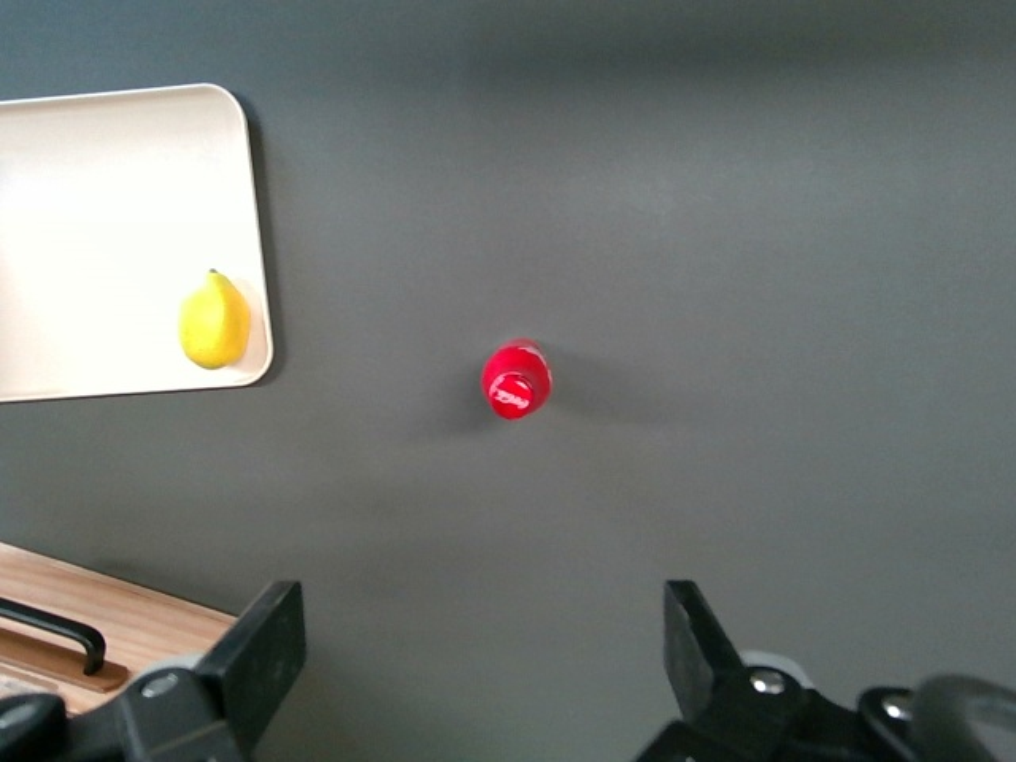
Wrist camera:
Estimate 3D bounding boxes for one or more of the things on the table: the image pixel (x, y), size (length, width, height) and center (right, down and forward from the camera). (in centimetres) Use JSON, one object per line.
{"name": "red bottle", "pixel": [516, 381], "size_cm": [4.6, 4.5, 15.2], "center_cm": [0.8, -0.7, 47.7]}

